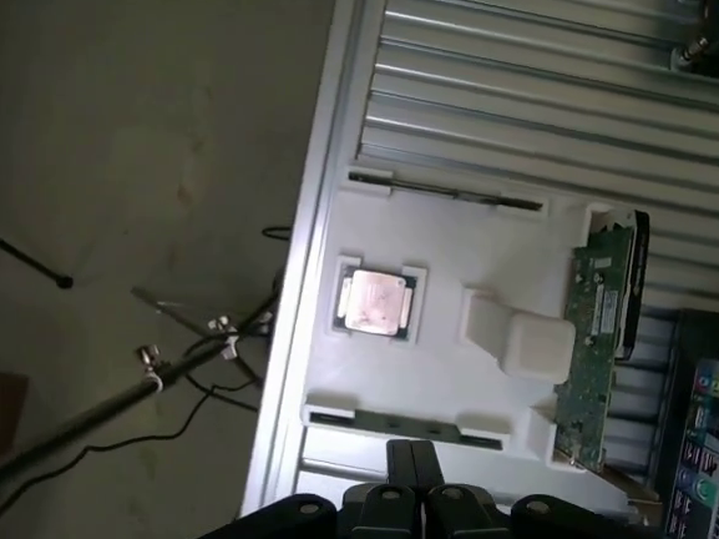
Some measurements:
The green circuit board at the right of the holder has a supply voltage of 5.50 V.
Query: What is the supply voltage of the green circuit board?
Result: Its supply voltage is 5.50 V.
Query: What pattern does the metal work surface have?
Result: It has long parallel grooves running across it.
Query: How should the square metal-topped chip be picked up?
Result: Grip it gently by its outer edges and avoid touching the contacts underneath.
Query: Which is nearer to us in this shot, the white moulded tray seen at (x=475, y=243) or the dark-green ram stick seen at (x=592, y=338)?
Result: the dark-green ram stick
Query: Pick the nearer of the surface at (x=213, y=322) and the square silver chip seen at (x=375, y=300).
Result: the square silver chip seen at (x=375, y=300)
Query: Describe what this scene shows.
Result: A robot's gripper looks down on a white holder containing computer parts, including a square processor chip and a green circuit board. The holder rests on a silvery metal surface, with cables and a dark pole visible over the floor to the left.
